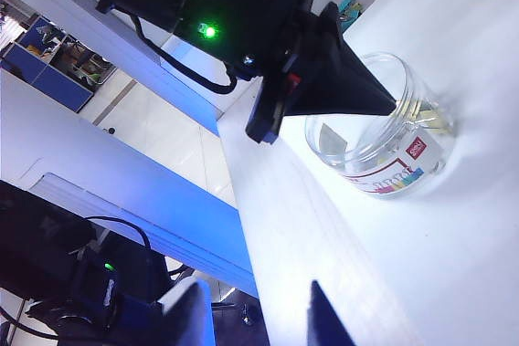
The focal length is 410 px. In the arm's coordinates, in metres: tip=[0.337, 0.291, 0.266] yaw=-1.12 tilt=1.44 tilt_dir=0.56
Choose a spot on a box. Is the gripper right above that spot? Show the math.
Box: pixel (384, 137)
Going straight down, the gripper lands: below the image
Offset right in the image ≈ -0.016 m
Offset up in the image ≈ 0.167 m
Image right, in the arm's axes = (cos(yaw), sin(yaw)) = (cos(-1.12), sin(-1.12)) = (0.436, -0.900)
Image up, in the arm's axes = (-sin(yaw), cos(yaw)) = (0.900, 0.436)
Move = offset right × image right + offset up × image up = -0.016 × (0.436, -0.900) + 0.167 × (0.900, 0.436) = (0.143, 0.087) m
Target = tip + move = (0.337, 0.291) + (0.143, 0.087) = (0.480, 0.378) m
Distance to move = √(0.143² + 0.087²) = 0.167 m
Lined up (within 0.02 m)? 0.167 ≥ 0.02, so no
